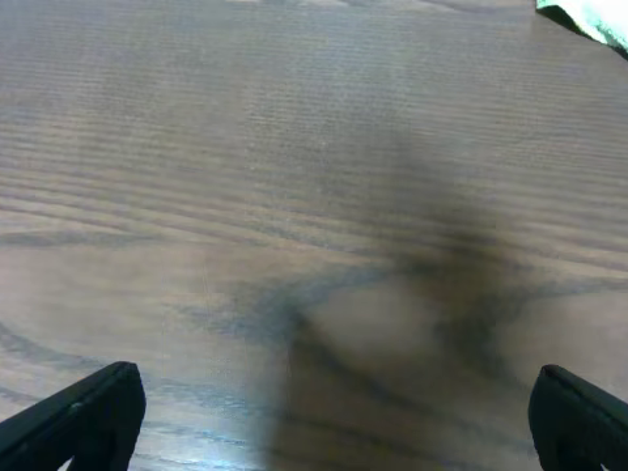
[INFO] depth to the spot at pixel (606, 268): 0.197 m
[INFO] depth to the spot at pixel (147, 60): 0.273 m
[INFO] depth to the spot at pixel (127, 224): 0.225 m
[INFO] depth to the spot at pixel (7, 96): 0.268 m
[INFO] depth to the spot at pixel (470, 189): 0.219 m
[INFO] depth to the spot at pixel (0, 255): 0.223 m
